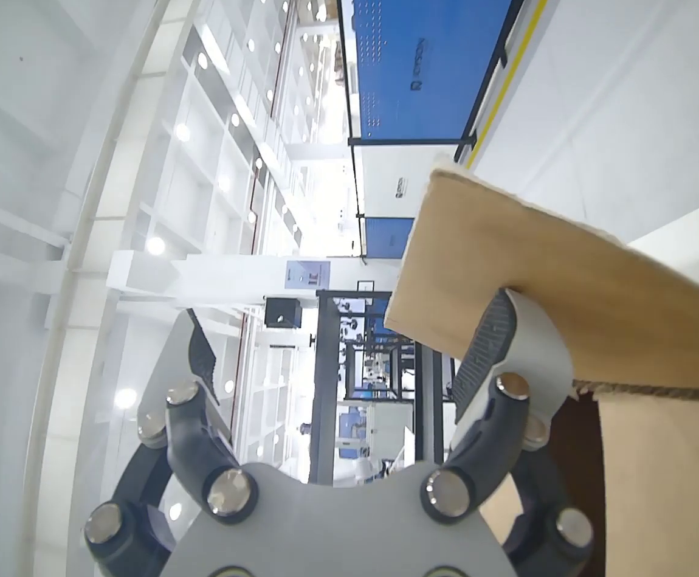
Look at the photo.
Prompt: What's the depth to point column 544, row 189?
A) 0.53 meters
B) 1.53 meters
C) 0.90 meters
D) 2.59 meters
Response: B

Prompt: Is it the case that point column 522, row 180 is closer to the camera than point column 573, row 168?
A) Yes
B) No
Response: B

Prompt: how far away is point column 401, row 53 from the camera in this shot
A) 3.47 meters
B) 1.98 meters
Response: B

